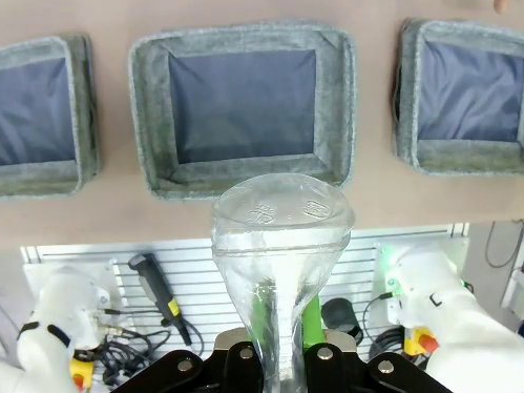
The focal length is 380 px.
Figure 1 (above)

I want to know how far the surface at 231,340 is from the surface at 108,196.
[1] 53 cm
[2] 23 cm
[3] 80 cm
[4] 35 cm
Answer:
1
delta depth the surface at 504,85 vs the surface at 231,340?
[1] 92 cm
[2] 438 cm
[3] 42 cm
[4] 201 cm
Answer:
3
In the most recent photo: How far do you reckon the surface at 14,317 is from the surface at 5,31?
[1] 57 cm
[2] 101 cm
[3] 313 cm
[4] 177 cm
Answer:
4
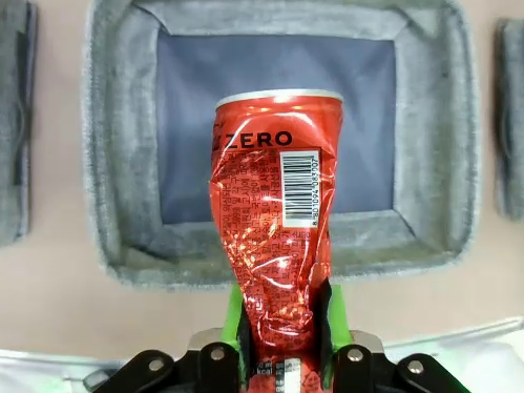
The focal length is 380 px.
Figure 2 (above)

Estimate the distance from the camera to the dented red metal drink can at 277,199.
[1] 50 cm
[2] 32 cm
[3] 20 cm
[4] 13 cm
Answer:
4
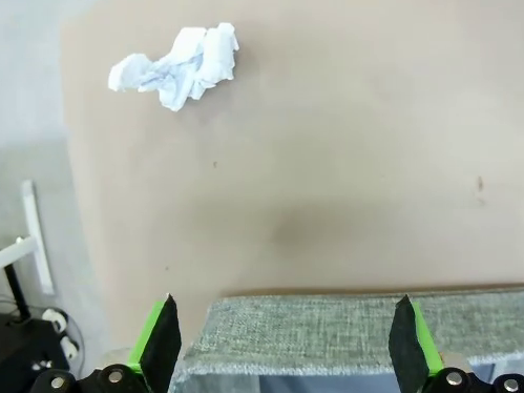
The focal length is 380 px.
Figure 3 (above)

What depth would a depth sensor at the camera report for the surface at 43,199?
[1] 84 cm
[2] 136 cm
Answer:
2
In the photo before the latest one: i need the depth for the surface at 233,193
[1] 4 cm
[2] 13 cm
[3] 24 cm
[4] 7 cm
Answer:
2
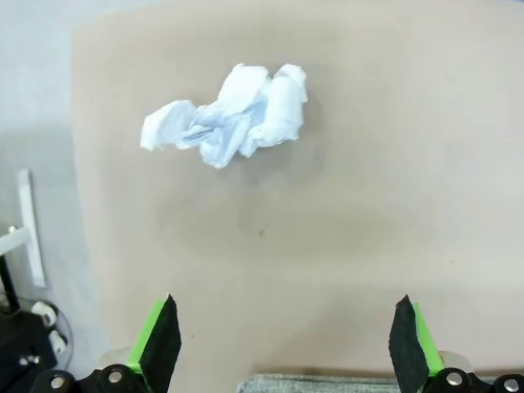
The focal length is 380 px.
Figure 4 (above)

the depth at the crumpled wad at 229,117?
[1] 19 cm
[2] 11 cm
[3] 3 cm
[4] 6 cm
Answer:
1
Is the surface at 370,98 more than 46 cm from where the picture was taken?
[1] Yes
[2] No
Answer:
2
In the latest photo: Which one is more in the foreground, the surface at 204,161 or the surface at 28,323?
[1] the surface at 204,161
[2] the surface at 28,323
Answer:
1
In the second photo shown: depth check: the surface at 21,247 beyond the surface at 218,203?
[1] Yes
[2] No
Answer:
1
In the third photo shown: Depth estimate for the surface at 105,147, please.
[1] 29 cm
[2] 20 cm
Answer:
1
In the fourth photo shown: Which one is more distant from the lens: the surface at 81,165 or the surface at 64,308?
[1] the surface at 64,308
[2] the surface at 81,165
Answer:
1
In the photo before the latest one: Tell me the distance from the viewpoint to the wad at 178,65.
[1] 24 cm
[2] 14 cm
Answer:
1
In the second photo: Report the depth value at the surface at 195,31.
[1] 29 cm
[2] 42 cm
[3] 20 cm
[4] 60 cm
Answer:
1
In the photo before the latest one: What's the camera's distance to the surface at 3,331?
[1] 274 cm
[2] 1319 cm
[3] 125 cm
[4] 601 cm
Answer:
3
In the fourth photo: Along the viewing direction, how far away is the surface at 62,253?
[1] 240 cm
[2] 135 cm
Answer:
2
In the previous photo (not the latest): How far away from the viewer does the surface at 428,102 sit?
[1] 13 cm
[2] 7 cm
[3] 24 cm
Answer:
3
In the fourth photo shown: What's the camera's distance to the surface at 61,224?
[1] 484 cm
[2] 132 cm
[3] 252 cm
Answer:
2
